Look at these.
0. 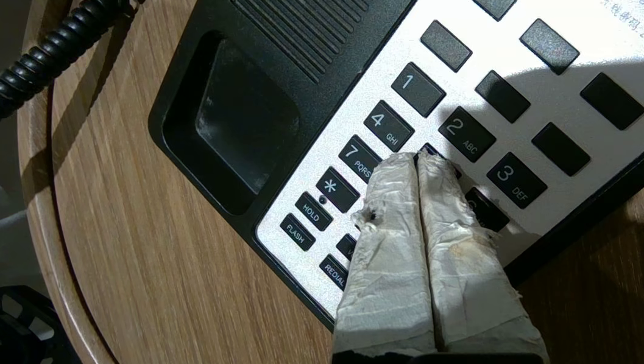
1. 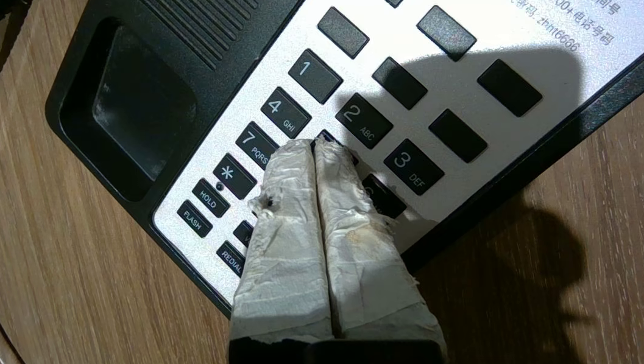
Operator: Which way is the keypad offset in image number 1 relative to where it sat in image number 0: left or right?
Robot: Left.
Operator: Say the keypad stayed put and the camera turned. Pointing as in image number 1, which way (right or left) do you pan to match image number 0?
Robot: Left.
